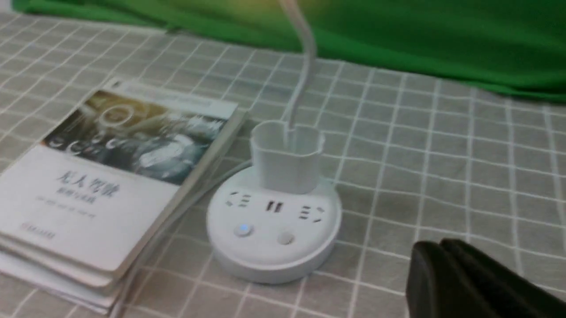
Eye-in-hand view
The range from the camera to pixel (505, 178) is 463 mm.
The direct distance between pixel (47, 61) and pixel (176, 262) works out to 448 mm.
Relative to the camera, pixel (304, 284) sits at a depth of 373 mm.
From the viewpoint of this photo, pixel (113, 51) is 651 mm away.
Relative to the camera, pixel (47, 61) sits at a depth of 632 mm.
Measured point to point, pixel (505, 178) and pixel (113, 51) are 599 mm apart.
